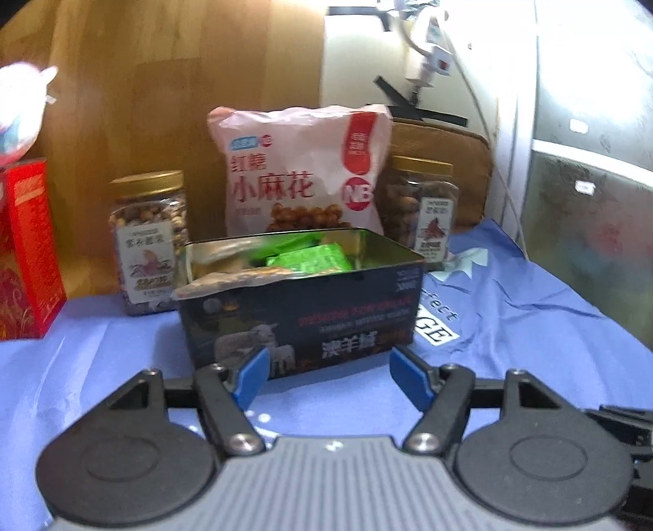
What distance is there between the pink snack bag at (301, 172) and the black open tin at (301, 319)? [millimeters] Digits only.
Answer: 198
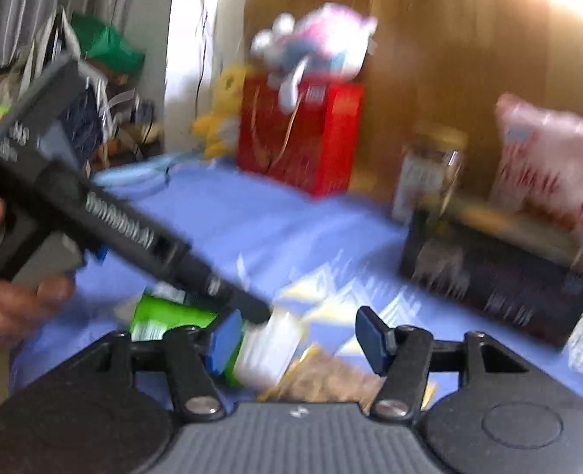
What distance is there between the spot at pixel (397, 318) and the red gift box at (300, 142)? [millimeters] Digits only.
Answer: 346
